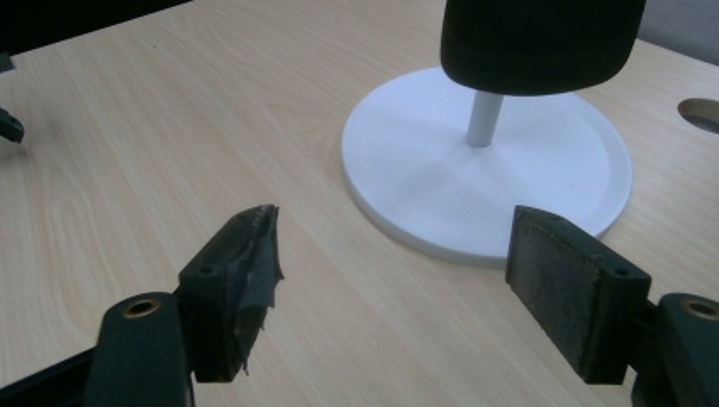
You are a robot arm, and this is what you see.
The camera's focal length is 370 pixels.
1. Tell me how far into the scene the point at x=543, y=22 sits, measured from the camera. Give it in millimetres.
152 mm from the camera.
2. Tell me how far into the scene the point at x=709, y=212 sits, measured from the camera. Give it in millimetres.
240 mm from the camera.
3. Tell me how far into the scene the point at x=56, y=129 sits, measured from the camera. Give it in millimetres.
328 mm from the camera.
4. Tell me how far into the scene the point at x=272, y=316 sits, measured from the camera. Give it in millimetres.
210 mm from the camera.
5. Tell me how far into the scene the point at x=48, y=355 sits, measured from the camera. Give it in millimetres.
203 mm from the camera.
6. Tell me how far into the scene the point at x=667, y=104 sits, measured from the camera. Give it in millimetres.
312 mm from the camera.
